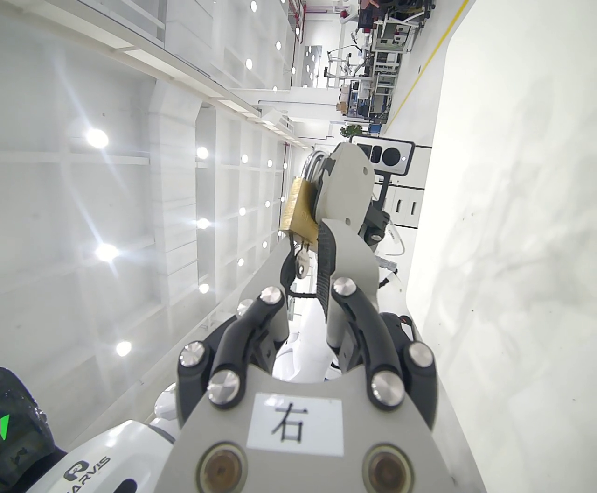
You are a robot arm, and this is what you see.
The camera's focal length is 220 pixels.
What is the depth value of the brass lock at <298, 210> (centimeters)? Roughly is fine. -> ~14 centimeters
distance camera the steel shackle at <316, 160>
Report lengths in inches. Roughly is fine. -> ~6 inches
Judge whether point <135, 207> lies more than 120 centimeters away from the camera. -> yep
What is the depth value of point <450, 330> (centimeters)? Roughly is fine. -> ~32 centimeters
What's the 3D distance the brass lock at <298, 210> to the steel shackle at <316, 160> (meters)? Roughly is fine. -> ~0.03 meters
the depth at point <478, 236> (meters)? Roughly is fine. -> ~0.28 meters
